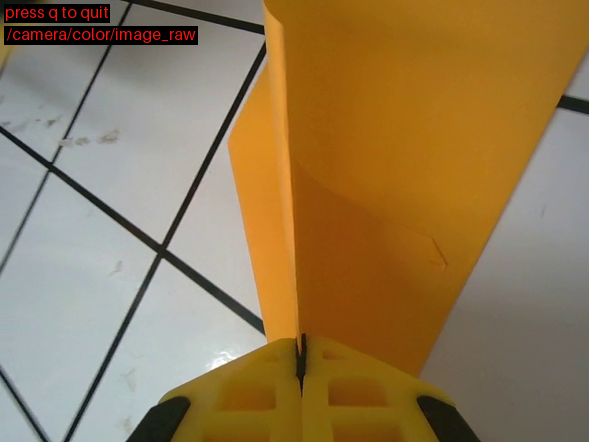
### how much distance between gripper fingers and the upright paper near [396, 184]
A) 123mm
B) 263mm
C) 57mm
C

